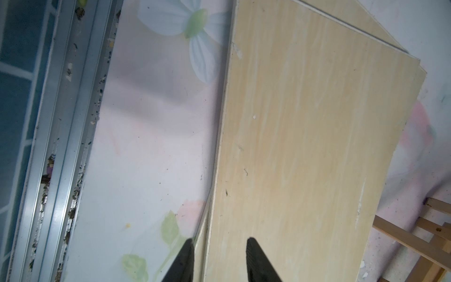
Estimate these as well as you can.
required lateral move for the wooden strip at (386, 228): Right
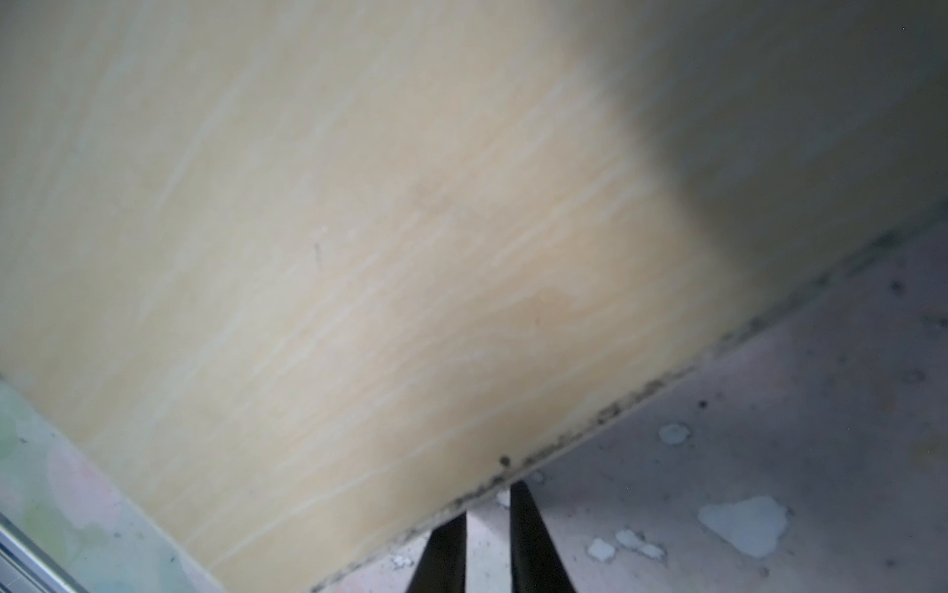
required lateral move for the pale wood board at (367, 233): Left
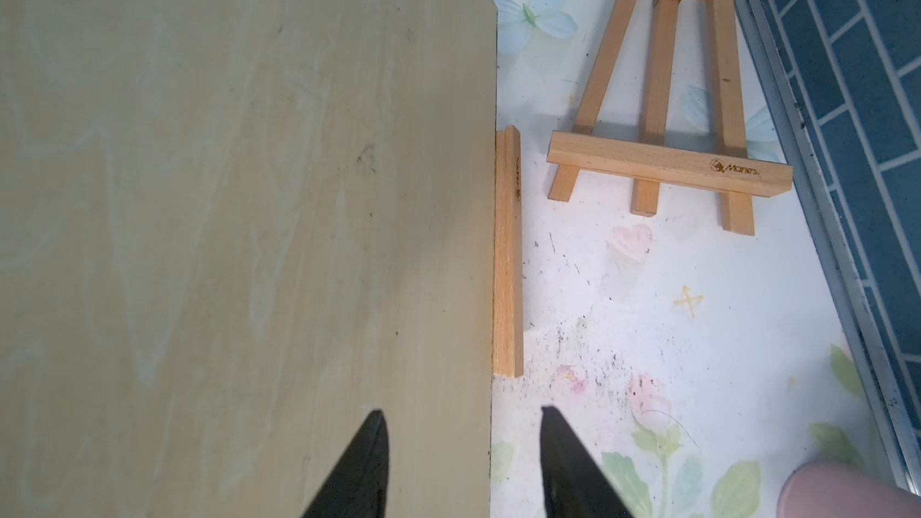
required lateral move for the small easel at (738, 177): Right
